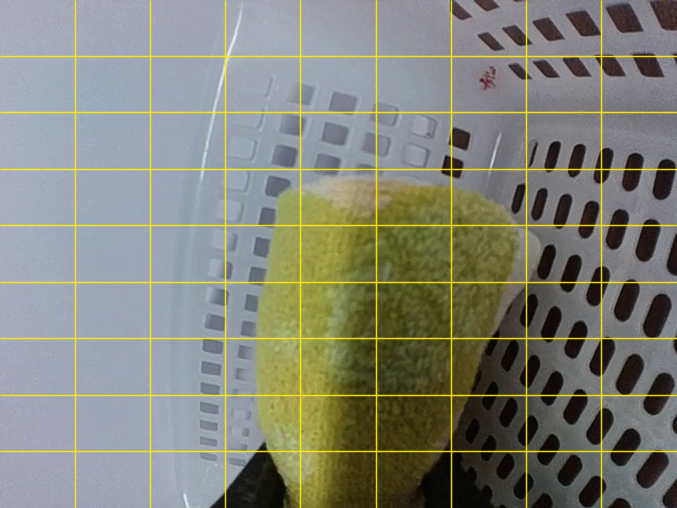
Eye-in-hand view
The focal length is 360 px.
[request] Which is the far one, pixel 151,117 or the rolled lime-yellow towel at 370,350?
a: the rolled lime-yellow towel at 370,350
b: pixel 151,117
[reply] b
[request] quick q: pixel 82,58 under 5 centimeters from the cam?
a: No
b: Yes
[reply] a
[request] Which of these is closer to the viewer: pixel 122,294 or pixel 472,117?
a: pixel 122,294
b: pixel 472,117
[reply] b
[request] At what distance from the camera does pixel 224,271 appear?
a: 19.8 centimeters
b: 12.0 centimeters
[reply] b
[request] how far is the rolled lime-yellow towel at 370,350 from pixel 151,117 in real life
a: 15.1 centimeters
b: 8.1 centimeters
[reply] a
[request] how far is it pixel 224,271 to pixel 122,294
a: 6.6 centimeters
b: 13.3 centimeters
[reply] a
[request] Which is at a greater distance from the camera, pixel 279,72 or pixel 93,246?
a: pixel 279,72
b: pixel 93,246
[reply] b
